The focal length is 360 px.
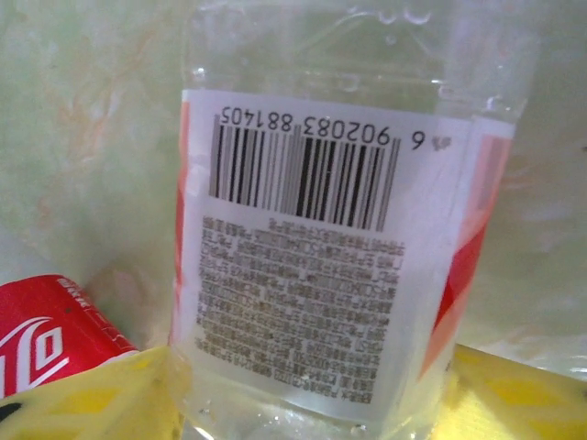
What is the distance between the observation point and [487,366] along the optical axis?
7.3cm

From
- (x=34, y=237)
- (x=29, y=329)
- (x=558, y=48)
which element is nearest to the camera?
(x=558, y=48)

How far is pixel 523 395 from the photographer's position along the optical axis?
0.07 meters

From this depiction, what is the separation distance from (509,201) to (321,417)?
0.07 meters

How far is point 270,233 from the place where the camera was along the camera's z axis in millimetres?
62

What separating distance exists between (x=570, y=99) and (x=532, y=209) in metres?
0.03

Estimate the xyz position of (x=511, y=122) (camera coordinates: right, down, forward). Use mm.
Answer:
(57, -26, 93)

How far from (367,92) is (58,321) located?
0.13 m

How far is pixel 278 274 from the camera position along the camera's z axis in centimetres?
6.2

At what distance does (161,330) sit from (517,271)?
5.33 inches

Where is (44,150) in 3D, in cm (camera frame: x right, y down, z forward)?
(-11.4, -3.2, 16.0)

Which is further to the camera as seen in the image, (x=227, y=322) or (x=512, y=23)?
(x=512, y=23)

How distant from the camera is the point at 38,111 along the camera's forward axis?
0.16 meters

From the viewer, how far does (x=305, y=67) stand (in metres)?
0.11

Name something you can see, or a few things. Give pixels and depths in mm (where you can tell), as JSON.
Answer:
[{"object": "clear bottle", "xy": [321, 275]}, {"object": "red-labelled bottle", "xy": [37, 339], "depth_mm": 119}]

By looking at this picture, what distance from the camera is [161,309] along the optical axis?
0.15 meters

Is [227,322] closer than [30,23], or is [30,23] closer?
[227,322]

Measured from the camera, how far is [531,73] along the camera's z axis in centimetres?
9.0
